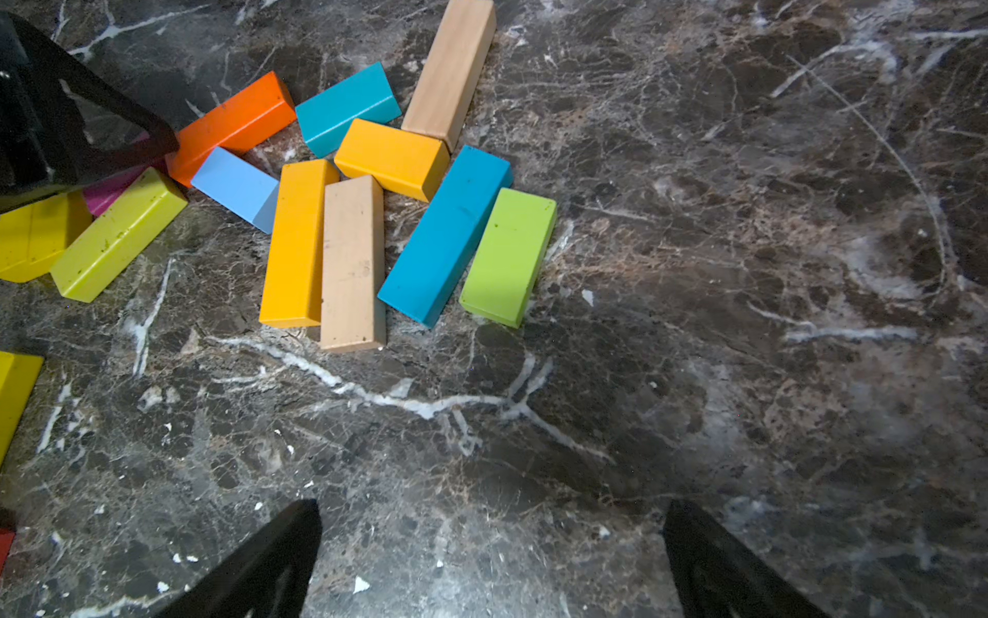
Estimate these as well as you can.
**Give me the in-plane correction for aiming the gripper at the small light-blue block. A rough figure will do. Reply in plain English.**
Needs 16 centimetres left and 6 centimetres up to point at the small light-blue block.

**Is the yellow-green bar inside 10 centimetres of the manipulator's finger tips? Reply YES or NO.**
NO

